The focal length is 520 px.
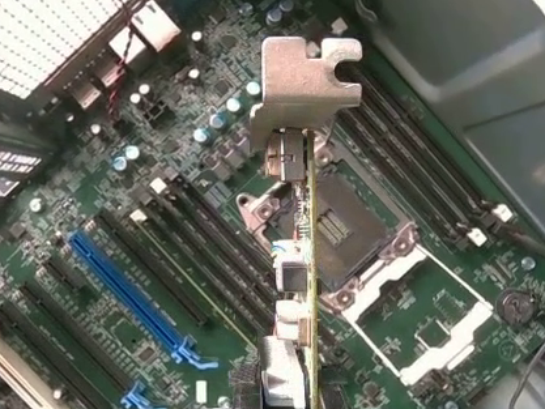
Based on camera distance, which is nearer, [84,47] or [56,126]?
[84,47]

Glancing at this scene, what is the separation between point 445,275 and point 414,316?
0.031 meters

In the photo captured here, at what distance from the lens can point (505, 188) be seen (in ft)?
1.020

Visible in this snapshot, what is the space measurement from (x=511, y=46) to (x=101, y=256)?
238 mm

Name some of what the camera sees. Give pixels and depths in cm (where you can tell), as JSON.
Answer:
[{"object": "motherboard", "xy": [37, 259], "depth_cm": 30.3}, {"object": "gpu", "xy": [299, 286]}]

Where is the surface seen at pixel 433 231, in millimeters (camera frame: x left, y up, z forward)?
(-97, -17, 313)

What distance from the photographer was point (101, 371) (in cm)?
29.6

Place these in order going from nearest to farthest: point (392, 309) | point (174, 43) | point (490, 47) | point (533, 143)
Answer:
point (490, 47) < point (533, 143) < point (174, 43) < point (392, 309)

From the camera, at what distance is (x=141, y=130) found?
305 mm

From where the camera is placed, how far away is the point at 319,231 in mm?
309

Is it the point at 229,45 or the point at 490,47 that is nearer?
the point at 490,47

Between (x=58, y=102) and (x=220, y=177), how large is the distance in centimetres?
9.8

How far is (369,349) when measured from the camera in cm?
31.2

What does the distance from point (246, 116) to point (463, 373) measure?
206 millimetres

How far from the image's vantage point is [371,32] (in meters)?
0.308

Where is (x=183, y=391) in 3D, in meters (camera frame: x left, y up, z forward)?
(0.054, -0.114, 0.307)

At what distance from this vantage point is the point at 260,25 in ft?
1.013

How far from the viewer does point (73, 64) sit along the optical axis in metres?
0.275
